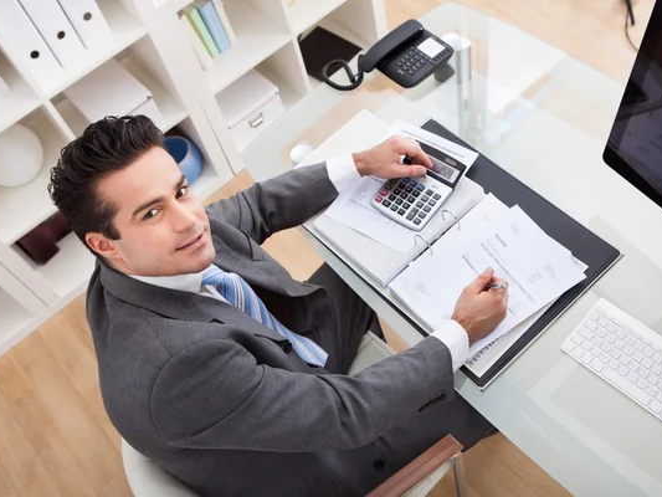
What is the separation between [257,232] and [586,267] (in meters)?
0.72

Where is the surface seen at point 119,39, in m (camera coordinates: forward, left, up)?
(1.94, 0.64, 0.64)

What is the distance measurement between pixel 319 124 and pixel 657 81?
0.81 m

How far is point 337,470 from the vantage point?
1289 mm

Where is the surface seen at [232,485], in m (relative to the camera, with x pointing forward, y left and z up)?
(1.20, 0.19, -0.45)

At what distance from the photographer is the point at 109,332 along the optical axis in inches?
43.7

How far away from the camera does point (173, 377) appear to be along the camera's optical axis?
1003mm

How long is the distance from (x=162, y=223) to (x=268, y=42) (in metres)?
1.37

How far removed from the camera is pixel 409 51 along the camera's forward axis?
1611 mm

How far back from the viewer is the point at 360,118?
1.55 metres

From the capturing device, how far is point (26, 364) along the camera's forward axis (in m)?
2.27

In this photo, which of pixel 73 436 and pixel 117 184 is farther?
pixel 73 436

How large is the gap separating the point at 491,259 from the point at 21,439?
1709mm

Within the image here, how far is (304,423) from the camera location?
1072mm

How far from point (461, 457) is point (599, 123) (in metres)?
0.82

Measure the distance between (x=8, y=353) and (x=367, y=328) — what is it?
1444 mm

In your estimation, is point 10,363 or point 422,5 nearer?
point 10,363

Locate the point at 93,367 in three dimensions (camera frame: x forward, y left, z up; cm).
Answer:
(223, 83, -42)

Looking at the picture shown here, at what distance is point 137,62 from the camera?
2.29 metres

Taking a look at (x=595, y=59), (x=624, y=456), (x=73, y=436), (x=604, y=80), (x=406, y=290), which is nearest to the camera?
(x=624, y=456)

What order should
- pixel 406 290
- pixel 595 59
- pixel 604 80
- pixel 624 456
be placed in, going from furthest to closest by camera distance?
pixel 595 59
pixel 604 80
pixel 406 290
pixel 624 456

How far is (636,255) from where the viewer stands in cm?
125

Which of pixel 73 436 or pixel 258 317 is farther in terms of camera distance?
pixel 73 436
